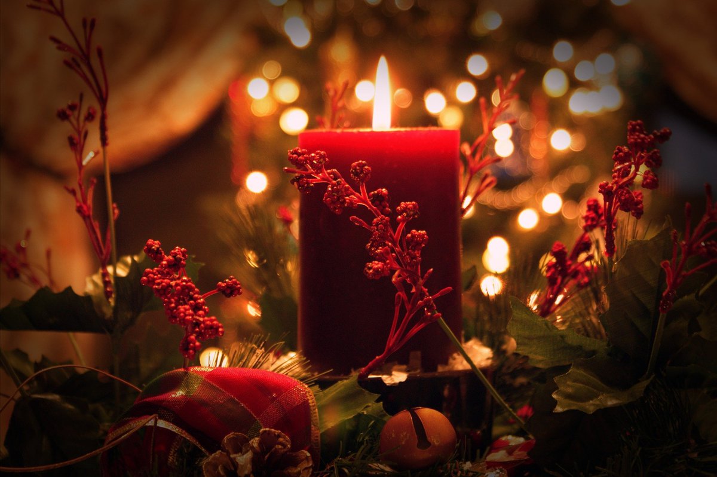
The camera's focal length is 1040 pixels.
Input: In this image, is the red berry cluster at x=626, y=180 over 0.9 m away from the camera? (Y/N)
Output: N.
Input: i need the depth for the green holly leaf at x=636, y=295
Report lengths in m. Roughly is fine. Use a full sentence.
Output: In camera coordinates, the green holly leaf at x=636, y=295 has a depth of 0.44 m.
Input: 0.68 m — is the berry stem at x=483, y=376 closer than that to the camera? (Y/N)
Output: Y.
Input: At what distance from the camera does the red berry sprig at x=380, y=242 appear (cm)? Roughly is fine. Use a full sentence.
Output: The camera sees the red berry sprig at x=380, y=242 at a depth of 44 cm.
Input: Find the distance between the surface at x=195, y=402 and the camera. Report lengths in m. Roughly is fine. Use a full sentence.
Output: Seen from the camera, the surface at x=195, y=402 lies at a depth of 0.43 m.
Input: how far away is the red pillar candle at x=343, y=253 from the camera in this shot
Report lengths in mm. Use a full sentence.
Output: Seen from the camera, the red pillar candle at x=343, y=253 lies at a depth of 494 mm.
